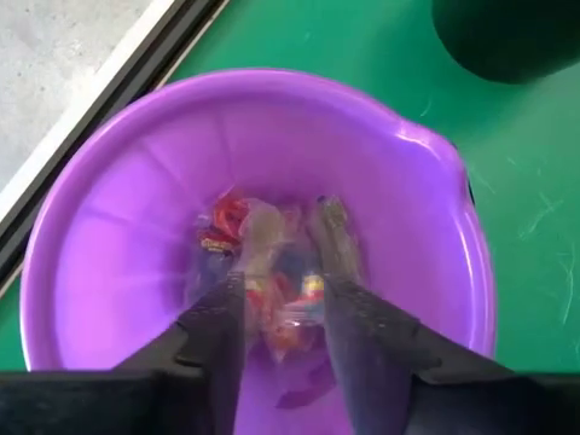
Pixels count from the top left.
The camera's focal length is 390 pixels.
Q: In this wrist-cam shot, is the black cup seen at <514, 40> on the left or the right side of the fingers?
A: right
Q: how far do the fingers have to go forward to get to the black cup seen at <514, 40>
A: 15.6 cm
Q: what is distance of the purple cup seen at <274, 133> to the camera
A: 17.3 cm
